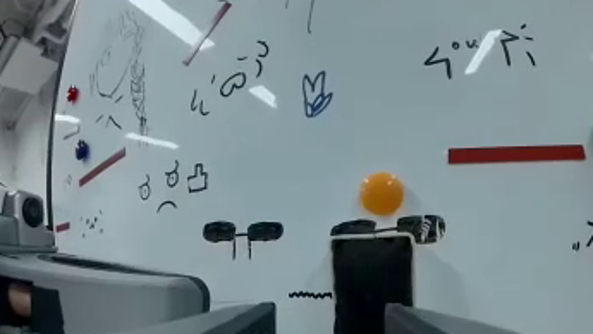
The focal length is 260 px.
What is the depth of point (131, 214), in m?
0.252
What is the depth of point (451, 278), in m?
0.165
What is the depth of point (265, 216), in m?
0.205
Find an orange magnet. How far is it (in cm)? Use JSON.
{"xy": [382, 191], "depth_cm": 17.3}
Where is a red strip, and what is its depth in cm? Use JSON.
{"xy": [122, 152], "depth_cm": 26.3}
